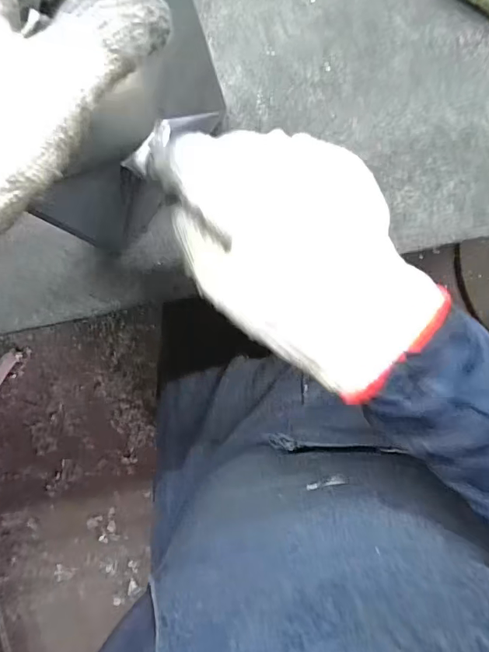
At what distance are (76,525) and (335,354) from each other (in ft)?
3.517

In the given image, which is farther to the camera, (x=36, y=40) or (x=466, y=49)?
(x=466, y=49)

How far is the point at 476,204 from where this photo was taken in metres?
0.332

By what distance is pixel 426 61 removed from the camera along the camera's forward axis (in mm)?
323

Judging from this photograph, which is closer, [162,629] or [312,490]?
[162,629]

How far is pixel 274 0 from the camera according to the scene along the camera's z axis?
31.4 cm

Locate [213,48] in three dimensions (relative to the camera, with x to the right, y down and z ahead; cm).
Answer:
(-2.2, -19.5, 31.4)

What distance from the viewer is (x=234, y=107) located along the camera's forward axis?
31.9cm

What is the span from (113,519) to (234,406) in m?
0.799

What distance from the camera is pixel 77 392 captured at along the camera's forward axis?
1.052m

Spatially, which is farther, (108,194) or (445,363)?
(108,194)

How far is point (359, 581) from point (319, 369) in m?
0.098

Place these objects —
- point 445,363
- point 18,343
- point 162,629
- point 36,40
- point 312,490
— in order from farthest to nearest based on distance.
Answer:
point 18,343
point 312,490
point 162,629
point 445,363
point 36,40

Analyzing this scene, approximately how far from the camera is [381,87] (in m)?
0.322

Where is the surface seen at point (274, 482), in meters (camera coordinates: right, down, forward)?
(0.021, 0.109, 0.324)

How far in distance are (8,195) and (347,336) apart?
0.504 ft

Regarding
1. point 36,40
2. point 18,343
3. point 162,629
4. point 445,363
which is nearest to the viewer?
point 36,40

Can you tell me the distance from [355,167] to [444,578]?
0.647ft

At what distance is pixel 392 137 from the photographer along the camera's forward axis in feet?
1.069

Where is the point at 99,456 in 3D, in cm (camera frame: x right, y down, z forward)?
(-34.0, 30.3, 106.7)

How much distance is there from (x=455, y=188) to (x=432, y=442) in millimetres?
197

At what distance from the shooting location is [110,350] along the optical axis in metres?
1.050

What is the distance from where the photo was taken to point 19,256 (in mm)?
318
